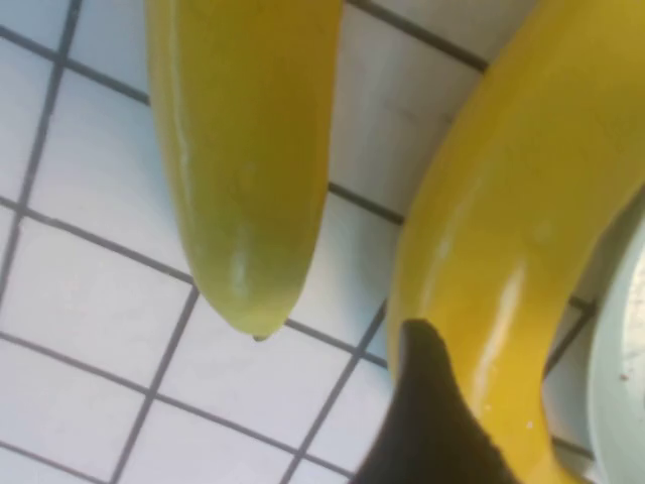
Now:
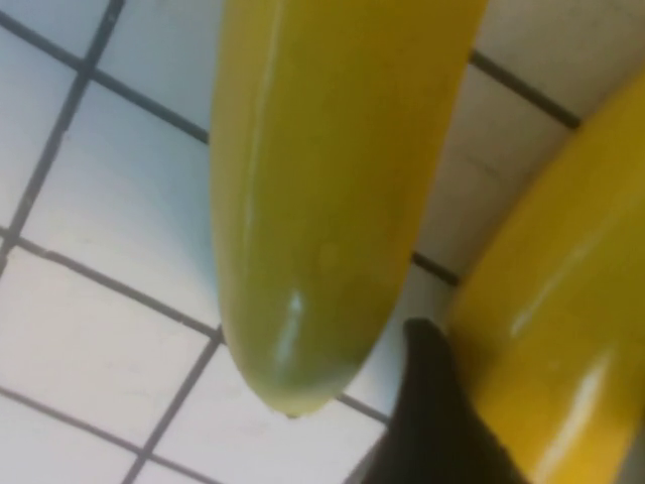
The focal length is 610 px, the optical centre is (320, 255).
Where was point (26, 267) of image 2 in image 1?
[35, 234]
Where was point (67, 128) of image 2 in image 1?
[52, 112]
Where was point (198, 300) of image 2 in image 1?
[177, 252]
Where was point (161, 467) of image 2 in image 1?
[167, 405]
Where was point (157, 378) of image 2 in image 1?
[153, 324]
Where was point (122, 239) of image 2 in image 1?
[108, 203]
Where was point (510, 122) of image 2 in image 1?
[422, 66]
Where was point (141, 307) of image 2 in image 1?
[131, 261]
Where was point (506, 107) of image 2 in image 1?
[416, 53]
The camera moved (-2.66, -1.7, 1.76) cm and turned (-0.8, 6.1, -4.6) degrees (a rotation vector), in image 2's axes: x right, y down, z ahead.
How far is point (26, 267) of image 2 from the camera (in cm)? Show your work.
Match in image 1: (35, 234)
Lens distortion: small
Without the rotation = (35, 234) rotated by (0.8, -6.1, 4.6) degrees = (-46, 197)
Shift in x = -46 - 26 = -72 px
Pixels from centre = -46 - 320 = -366 px
Depth = (focal length * move right - pixels from centre * move ahead) / shift = (610 * (-2.66) - (-366) * 1.76) / (-72) = (-1622.6 - (-644.16)) / (-72) = -978.44 / (-72) = 13.6 cm
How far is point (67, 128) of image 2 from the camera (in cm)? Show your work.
Match in image 1: (52, 112)
Lens distortion: small
Without the rotation = (52, 112) rotated by (0.8, -6.1, 4.6) degrees = (-17, 70)
Shift in x = -17 - 67 = -84 px
Pixels from centre = -17 - 320 = -337 px
Depth = (focal length * move right - pixels from centre * move ahead) / shift = (610 * (-2.66) - (-337) * 1.76) / (-84) = (-1622.6 - (-593.12)) / (-84) = -1029.48 / (-84) = 12.3 cm
